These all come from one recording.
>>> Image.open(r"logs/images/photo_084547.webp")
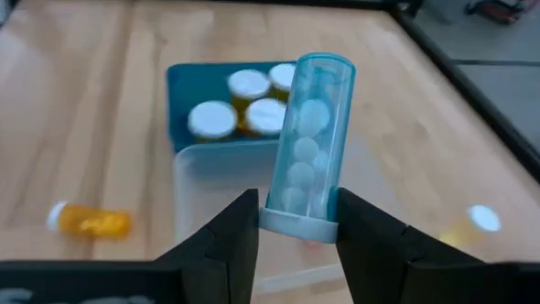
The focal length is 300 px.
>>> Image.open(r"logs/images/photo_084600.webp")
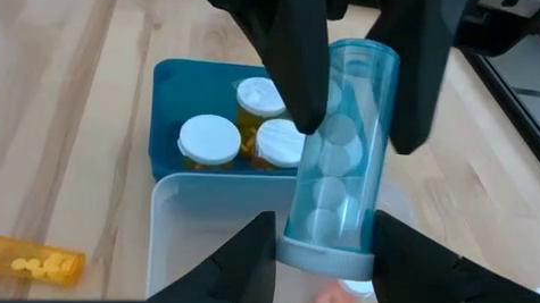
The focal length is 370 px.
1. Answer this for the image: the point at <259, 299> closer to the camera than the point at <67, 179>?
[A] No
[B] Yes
B
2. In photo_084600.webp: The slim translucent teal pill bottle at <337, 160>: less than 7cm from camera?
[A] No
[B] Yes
A
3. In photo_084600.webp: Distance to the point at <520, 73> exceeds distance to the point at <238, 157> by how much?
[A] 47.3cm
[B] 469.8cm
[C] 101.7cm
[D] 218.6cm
D
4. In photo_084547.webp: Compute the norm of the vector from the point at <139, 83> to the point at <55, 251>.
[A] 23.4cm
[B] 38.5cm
A
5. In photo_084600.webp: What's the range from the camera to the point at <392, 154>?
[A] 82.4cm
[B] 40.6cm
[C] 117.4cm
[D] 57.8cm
B
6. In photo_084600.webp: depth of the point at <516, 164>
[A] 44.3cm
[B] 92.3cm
A
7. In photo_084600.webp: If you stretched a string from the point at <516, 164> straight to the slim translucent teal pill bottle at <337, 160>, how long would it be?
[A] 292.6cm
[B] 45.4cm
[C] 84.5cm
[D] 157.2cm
B
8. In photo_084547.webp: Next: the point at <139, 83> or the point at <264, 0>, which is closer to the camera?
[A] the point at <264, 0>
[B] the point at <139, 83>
B
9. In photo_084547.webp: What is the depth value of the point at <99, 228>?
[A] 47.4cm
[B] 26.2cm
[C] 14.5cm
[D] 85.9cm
B
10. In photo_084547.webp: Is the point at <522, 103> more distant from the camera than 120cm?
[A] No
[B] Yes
B
